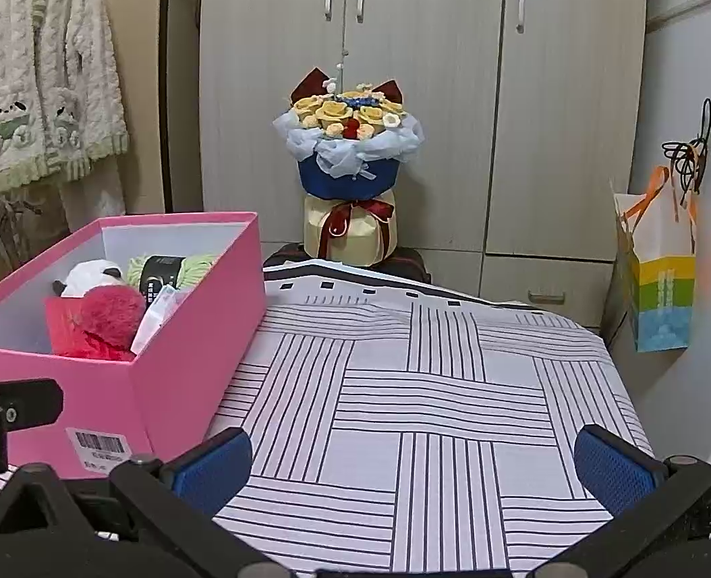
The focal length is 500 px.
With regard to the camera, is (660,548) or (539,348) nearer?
(660,548)

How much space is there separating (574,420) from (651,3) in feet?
3.714

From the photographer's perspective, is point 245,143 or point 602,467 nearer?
point 602,467

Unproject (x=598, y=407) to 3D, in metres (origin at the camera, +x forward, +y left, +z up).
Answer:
(0.404, -0.216, -0.105)

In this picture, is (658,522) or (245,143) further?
(245,143)

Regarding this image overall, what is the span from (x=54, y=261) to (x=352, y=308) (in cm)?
32.8

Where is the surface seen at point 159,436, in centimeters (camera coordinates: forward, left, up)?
(28.4, 12.3, -8.8)

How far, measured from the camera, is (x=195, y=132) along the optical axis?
128.6 cm

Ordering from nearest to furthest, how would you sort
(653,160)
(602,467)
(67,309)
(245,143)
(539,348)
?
(602,467)
(67,309)
(539,348)
(653,160)
(245,143)

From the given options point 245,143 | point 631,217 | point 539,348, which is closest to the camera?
point 539,348

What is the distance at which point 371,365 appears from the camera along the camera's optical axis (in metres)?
0.455

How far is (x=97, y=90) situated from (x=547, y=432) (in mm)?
1254

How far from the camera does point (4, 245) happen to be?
1.378 meters

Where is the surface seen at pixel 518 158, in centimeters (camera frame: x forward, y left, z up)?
(108.6, -36.7, 30.4)

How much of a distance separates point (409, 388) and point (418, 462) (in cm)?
8.8

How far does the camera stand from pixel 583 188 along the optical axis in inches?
42.85

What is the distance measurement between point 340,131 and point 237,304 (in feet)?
1.689

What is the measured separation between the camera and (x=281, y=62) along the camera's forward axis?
3.485 ft

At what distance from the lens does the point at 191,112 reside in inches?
50.67

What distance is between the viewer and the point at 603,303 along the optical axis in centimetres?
120.0

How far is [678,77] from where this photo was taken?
82.7 centimetres

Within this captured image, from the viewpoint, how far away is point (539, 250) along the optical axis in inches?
45.86

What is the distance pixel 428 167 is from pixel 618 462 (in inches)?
42.47
